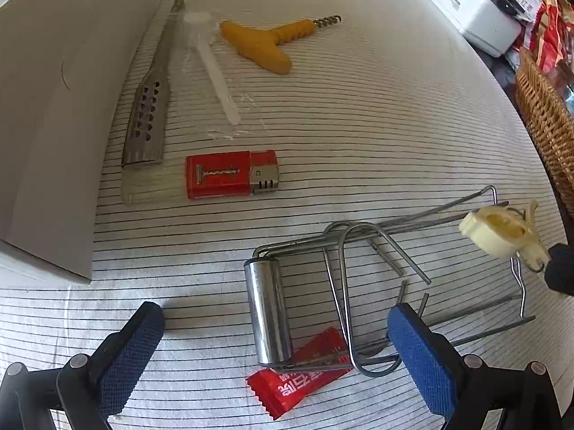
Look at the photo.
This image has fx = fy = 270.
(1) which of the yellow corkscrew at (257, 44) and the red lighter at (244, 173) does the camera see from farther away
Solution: That would be the yellow corkscrew.
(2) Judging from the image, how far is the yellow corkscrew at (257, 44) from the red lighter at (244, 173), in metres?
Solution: It's about 0.110 m.
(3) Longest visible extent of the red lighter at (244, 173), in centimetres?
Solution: It's about 4.6 cm long.
